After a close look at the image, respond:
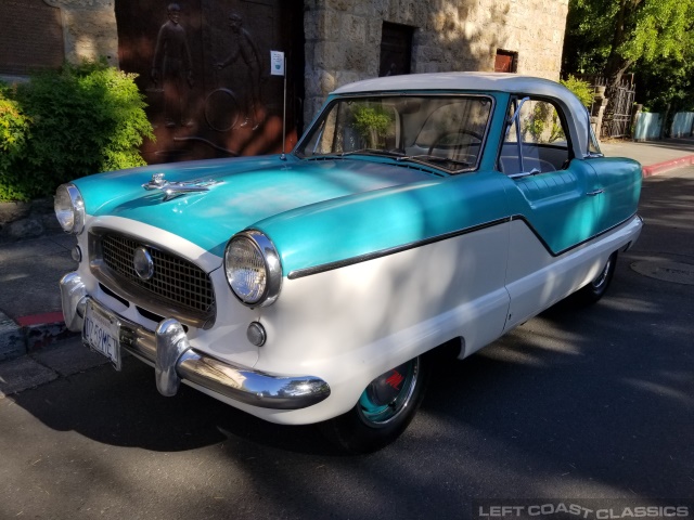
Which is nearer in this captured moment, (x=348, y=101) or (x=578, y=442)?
(x=578, y=442)

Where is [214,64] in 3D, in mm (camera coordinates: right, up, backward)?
(-1639, 2415, -7199)

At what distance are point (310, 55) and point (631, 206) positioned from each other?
5.20 m

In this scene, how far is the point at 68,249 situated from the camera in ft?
16.6

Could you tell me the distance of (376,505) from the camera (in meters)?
2.25

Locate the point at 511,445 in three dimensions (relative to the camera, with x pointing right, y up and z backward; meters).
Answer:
(0.75, -0.84, -2.65)

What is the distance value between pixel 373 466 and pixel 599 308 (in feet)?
8.91

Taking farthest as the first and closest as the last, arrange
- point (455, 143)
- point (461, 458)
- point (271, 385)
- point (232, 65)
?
point (232, 65) > point (455, 143) > point (461, 458) > point (271, 385)

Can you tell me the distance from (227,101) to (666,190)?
7.85 m

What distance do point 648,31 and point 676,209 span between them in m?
10.3

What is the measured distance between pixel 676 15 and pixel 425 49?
1058 cm

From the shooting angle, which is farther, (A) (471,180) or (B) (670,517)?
(A) (471,180)

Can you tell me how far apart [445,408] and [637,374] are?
125 centimetres

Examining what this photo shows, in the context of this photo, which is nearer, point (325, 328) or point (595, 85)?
point (325, 328)

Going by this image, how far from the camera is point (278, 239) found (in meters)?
1.96

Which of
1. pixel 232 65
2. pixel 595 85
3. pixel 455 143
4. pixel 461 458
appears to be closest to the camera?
pixel 461 458

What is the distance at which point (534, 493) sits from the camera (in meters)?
2.34

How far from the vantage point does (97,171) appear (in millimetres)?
5492

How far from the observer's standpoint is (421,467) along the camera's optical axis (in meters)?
2.49

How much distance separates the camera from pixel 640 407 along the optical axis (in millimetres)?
2998

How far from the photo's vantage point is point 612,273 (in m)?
4.61

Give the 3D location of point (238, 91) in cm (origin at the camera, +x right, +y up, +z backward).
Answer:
(-142, 219, -758)

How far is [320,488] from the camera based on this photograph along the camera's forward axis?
92.4 inches
